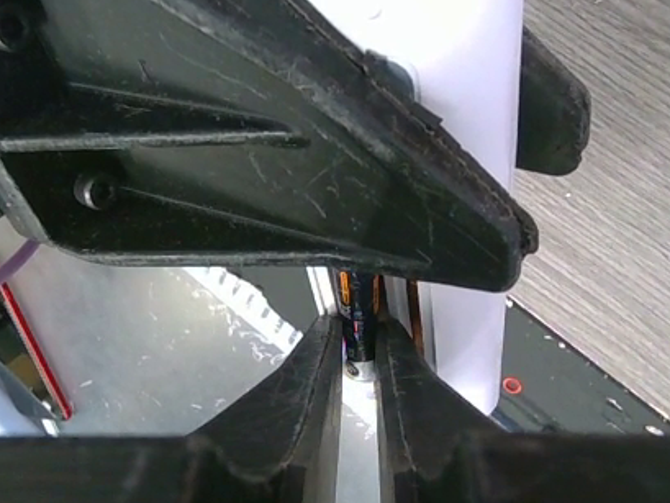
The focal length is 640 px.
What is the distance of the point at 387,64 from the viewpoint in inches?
3.29

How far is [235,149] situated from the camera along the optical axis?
9.5 cm

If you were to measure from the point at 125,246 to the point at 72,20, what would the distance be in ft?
0.121

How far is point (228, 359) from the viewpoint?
0.414 m

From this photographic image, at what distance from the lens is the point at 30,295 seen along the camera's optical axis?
50.6 centimetres

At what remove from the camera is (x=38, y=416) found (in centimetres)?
57.6

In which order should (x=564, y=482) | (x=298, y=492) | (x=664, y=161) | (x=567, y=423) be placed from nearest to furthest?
(x=564, y=482)
(x=298, y=492)
(x=664, y=161)
(x=567, y=423)

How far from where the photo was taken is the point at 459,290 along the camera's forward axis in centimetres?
11.7

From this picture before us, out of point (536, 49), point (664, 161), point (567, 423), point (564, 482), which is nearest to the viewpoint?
point (564, 482)

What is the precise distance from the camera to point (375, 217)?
9.2cm

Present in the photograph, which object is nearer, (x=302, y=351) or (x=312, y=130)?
(x=312, y=130)

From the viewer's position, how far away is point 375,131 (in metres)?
0.081

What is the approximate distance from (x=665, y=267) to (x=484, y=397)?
0.493 feet

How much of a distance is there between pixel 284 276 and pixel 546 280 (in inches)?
5.65

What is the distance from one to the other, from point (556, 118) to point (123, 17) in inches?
2.59

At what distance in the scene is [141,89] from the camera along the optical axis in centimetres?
9.6

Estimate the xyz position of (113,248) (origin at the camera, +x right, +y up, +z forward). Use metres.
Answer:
(-0.037, 0.001, 0.111)

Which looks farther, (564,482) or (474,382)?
(474,382)

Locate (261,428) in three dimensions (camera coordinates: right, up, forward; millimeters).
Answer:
(-9, -22, 81)

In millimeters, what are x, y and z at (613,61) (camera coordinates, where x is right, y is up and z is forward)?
(102, 69, 228)

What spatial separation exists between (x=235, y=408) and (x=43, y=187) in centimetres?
5.0

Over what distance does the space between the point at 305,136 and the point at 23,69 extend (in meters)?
0.046
